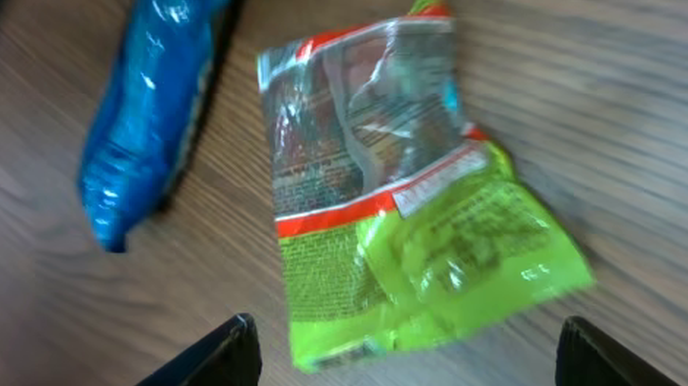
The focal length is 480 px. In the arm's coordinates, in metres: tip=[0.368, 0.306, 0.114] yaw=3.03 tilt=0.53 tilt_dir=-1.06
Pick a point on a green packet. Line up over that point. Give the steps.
Green packet: at (428, 249)
Spot straight below the gripper: (490, 251)
Error right in the image ≈ -0.023 m
Error up in the image ≈ 0.001 m
Image right, in the arm's axes = (cos(yaw), sin(yaw)) = (cos(3.03), sin(3.03)) = (-0.994, 0.111)
Image up, in the arm's axes = (-sin(yaw), cos(yaw)) = (-0.111, -0.994)
Move = error right × image right + error up × image up = -0.023 × (-0.994, 0.111) + 0.001 × (-0.111, -0.994) = (0.023, -0.004) m
Goal = tip + move = (0.368, 0.306) + (0.023, -0.004) = (0.391, 0.302) m
Length of the move = √(0.023² + (-0.004)²) = 0.023 m
Lined up already (within 0.02 m)? 0.023 ≥ 0.02, so no
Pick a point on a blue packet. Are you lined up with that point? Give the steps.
Blue packet: at (138, 145)
Spot straight below the gripper: (490, 251)
Error right in the image ≈ -0.179 m
Error up in the image ≈ 0.045 m
Image right, in the arm's axes = (cos(yaw), sin(yaw)) = (cos(3.03), sin(3.03)) = (-0.994, 0.111)
Image up, in the arm's axes = (-sin(yaw), cos(yaw)) = (-0.111, -0.994)
Move = error right × image right + error up × image up = -0.179 × (-0.994, 0.111) + 0.045 × (-0.111, -0.994) = (0.173, -0.065) m
Goal = tip + move = (0.368, 0.306) + (0.173, -0.065) = (0.541, 0.241) m
Length of the move = √(0.173² + (-0.065)²) = 0.185 m
Lined up (within 0.02 m)? 0.185 ≥ 0.02, so no
